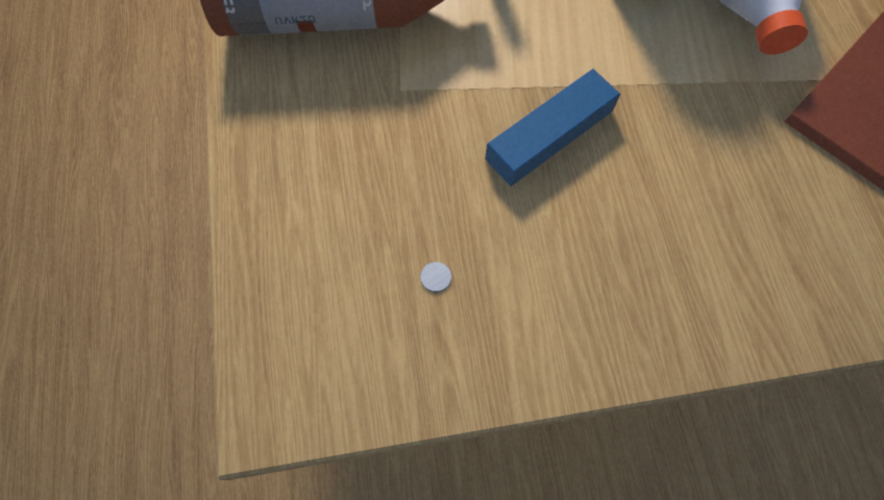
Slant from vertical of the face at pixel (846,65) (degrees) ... 89°
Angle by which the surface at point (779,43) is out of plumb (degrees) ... 0°
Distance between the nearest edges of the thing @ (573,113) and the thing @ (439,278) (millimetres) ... 72 millimetres
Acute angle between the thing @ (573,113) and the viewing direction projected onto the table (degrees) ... 52°
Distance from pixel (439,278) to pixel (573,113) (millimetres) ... 145 millimetres
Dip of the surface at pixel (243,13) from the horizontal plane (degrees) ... 77°
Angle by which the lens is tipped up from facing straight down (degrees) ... 21°
